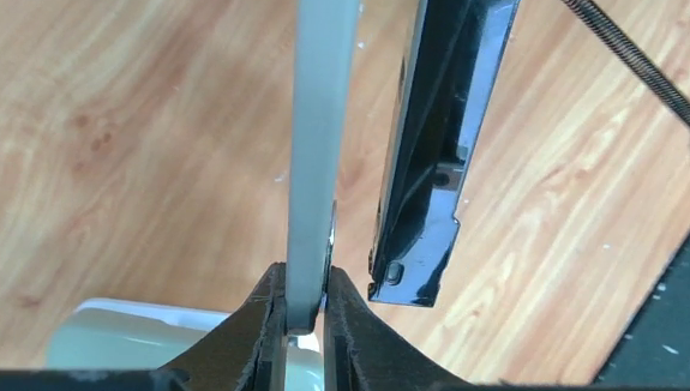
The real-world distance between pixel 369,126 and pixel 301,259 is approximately 13.9 cm.
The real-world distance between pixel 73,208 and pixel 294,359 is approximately 11.1 cm.
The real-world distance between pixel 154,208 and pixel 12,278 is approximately 6.4 cm.
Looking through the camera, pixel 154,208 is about 21.5 cm away.
